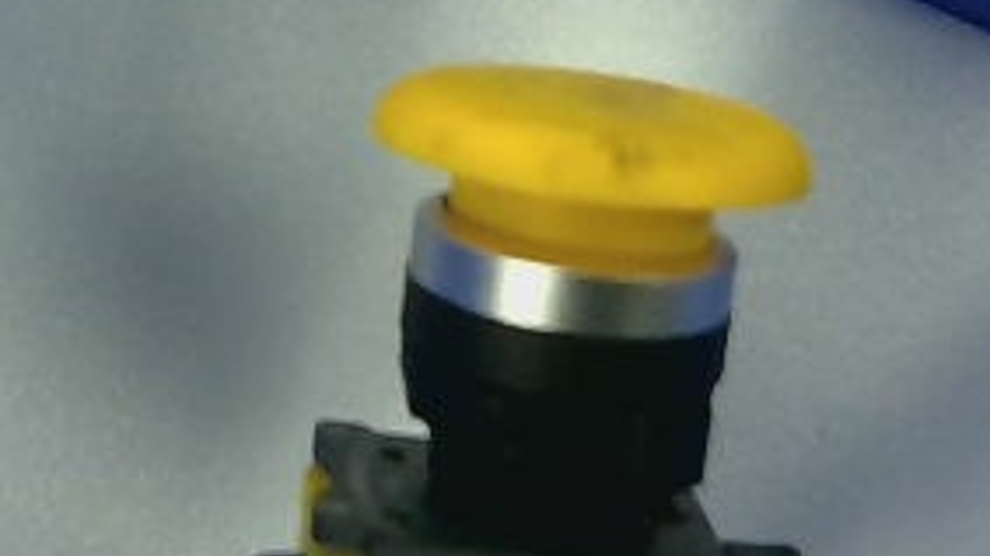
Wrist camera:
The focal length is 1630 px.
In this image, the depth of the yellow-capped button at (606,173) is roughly 14.6 cm.
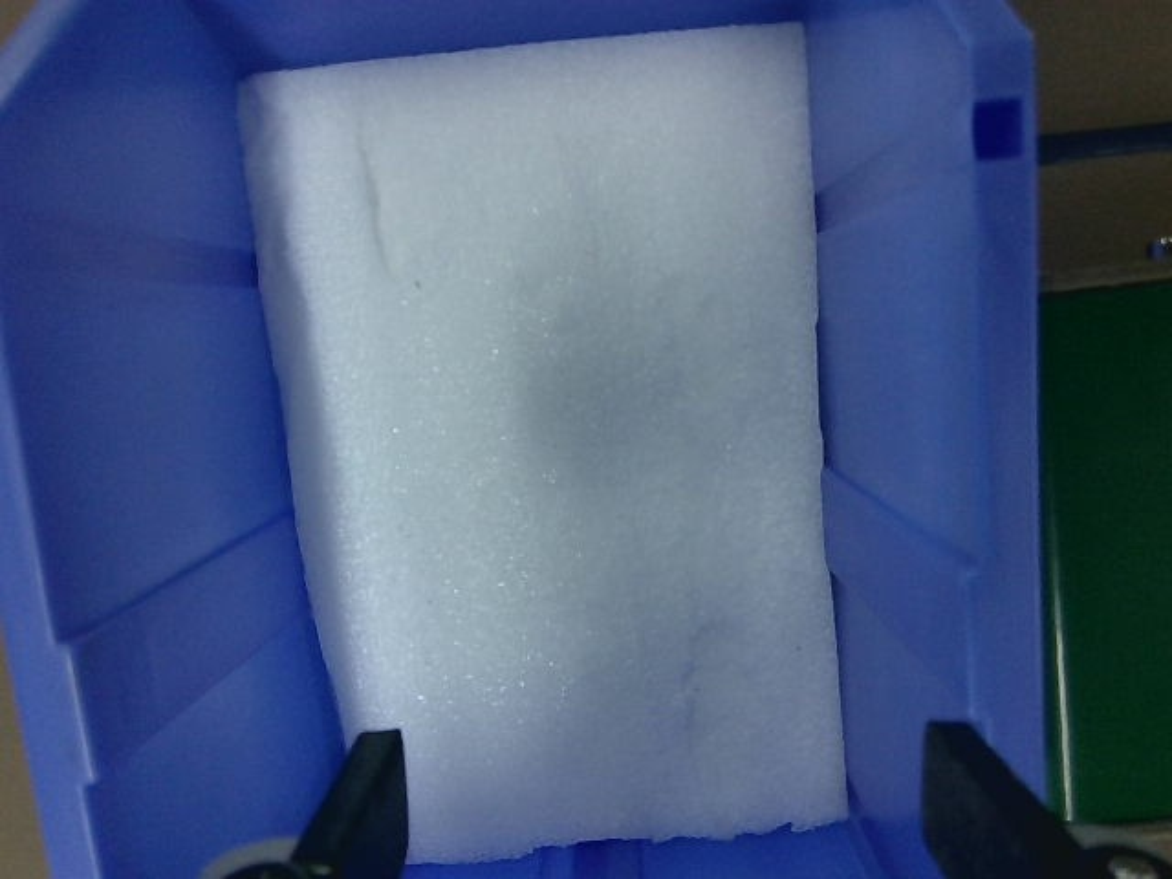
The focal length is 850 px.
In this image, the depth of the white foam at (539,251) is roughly 26.0 cm.
